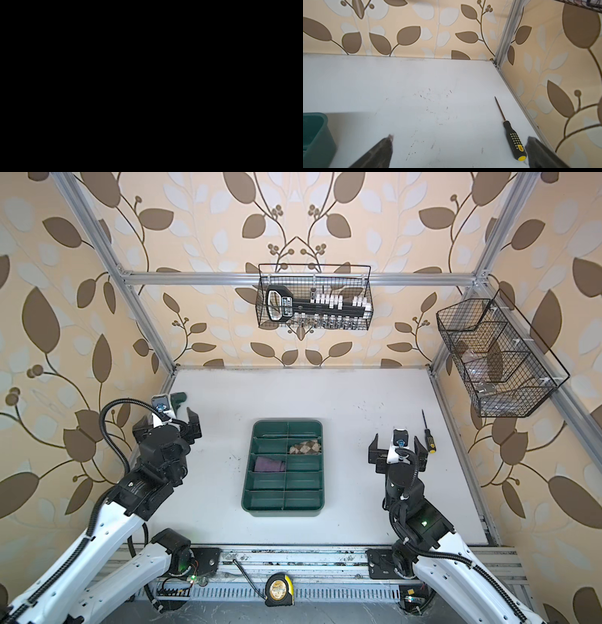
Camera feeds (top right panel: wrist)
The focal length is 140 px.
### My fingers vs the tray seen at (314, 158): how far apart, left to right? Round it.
23 cm left.

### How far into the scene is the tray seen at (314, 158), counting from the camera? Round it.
Around 22 cm.

